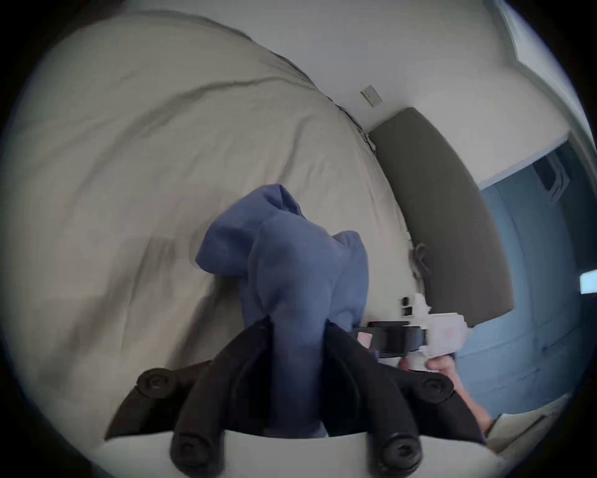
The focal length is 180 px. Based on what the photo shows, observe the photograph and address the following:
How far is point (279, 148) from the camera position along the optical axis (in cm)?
24.3

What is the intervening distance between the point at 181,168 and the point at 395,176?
115.6 centimetres

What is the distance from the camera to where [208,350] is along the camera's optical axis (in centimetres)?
10.5

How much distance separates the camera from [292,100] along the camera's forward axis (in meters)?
0.38

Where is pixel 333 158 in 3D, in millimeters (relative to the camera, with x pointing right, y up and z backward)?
(88, 203, -408)

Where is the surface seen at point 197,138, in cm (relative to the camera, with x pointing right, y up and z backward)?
(-10.3, 10.3, -14.3)

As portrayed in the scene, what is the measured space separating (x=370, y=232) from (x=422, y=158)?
2.872 ft

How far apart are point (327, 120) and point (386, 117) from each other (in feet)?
3.24

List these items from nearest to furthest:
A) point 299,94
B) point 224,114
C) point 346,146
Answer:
1. point 224,114
2. point 299,94
3. point 346,146

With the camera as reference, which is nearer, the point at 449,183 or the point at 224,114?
the point at 224,114

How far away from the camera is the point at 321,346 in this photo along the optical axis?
0.08 m

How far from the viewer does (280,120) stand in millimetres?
281

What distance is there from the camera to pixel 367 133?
119.7 cm

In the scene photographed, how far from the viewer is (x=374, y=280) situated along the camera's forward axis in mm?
346

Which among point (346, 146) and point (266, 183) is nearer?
point (266, 183)

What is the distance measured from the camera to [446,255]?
26.34 inches

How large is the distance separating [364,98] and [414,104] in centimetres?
43.8

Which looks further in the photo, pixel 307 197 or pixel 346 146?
pixel 346 146

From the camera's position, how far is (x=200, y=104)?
0.507 ft

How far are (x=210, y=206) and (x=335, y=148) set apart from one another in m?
0.43

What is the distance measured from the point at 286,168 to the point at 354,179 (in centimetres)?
29.6

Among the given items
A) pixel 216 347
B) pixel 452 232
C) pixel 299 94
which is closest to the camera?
pixel 216 347

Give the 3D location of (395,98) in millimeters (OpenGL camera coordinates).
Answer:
(732, 1072, -924)
